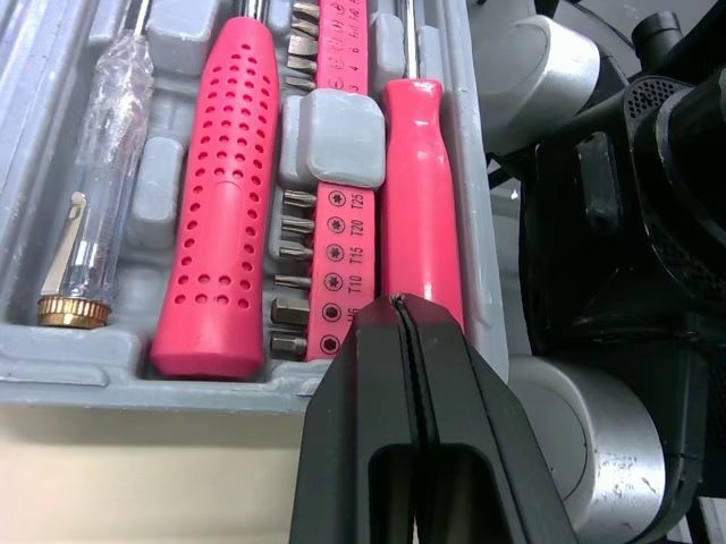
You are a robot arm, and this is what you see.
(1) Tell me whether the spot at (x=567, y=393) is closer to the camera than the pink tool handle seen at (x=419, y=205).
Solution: Nope
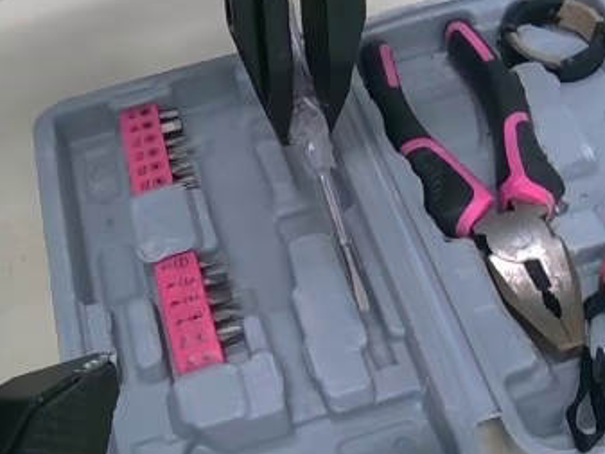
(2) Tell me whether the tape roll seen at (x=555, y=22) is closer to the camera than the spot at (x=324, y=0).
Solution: Nope
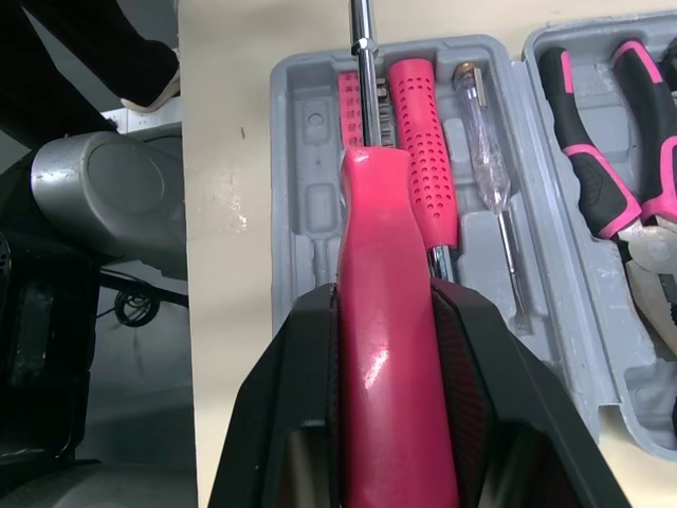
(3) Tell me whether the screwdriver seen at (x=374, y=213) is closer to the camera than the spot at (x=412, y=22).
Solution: Yep
